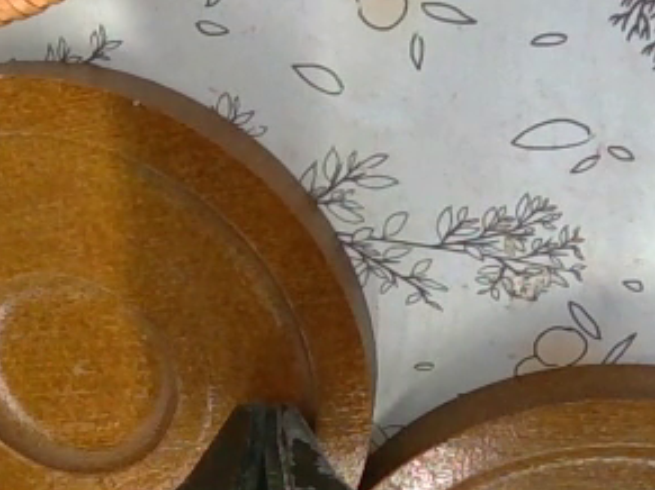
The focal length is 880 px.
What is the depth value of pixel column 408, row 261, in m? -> Close to 0.146 m.
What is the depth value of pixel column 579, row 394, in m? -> Close to 0.141 m.
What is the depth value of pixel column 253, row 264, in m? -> Close to 0.139 m.
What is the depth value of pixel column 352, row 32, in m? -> Close to 0.134 m.
